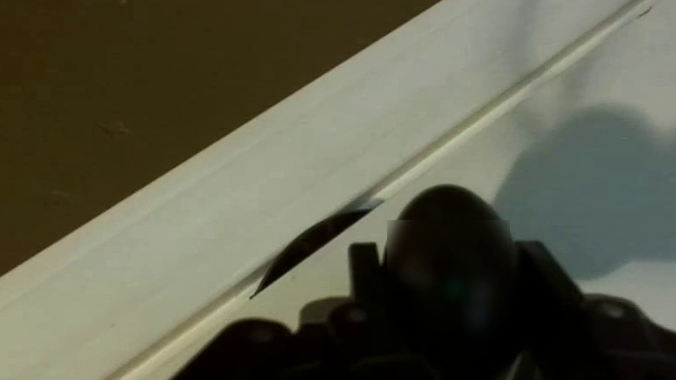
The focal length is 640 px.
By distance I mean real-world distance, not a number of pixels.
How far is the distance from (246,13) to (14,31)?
0.385 feet

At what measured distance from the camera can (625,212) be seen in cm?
24.1

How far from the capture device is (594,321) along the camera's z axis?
0.401 feet

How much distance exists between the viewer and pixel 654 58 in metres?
0.280

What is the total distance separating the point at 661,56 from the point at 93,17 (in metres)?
0.270

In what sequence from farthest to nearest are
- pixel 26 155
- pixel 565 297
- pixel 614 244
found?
1. pixel 26 155
2. pixel 614 244
3. pixel 565 297

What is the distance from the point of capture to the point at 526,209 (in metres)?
0.245

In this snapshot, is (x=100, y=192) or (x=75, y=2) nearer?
(x=100, y=192)

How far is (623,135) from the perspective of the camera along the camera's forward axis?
0.262m

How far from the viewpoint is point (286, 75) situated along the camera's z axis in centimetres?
30.2

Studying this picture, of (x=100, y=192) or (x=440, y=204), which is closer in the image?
(x=440, y=204)

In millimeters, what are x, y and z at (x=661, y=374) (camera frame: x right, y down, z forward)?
(50, 29, 98)

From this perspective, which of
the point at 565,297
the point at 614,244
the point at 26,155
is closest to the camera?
the point at 565,297

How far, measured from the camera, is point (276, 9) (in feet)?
1.063

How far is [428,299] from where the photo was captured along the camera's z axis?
0.447 ft

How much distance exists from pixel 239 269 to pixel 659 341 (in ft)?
0.506

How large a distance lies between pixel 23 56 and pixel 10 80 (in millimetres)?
16

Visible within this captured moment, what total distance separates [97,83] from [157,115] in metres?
0.037

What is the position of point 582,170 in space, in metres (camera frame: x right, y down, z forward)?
(0.097, -0.008, 0.254)

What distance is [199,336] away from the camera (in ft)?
0.752

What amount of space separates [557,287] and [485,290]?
16 millimetres

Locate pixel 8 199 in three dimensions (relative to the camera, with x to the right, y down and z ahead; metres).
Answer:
(-0.140, 0.004, 0.270)
